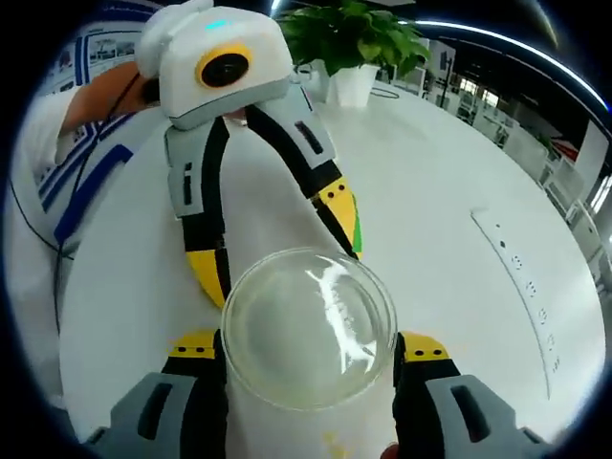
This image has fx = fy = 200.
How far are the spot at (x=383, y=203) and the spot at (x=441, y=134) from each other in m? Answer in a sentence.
Measured point to point, the spot at (x=383, y=203) and the spot at (x=441, y=134) are 0.377 m apart.
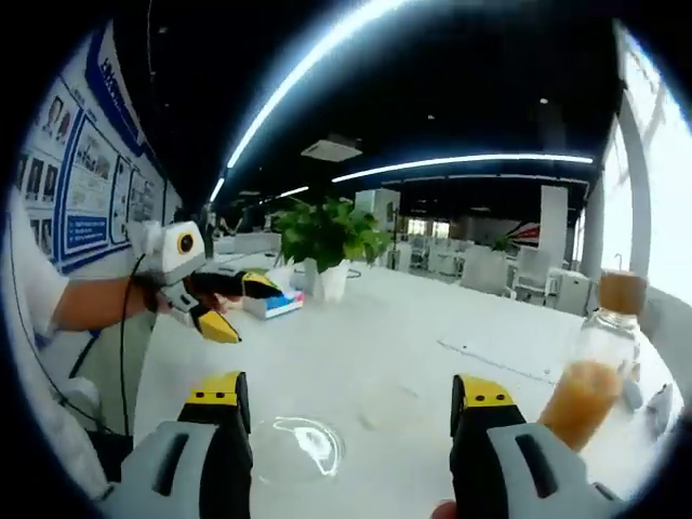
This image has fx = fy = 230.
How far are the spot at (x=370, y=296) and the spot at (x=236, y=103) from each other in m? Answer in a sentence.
Measured point to point, the spot at (x=370, y=296) and the spot at (x=236, y=103) are 3.348 m apart.
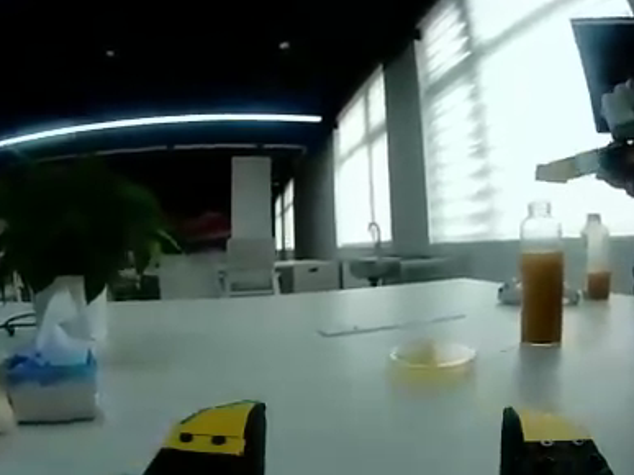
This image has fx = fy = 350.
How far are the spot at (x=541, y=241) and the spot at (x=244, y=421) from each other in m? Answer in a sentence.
Measured point to point, the spot at (x=541, y=241) and the spot at (x=244, y=421) are 0.466 m apart.
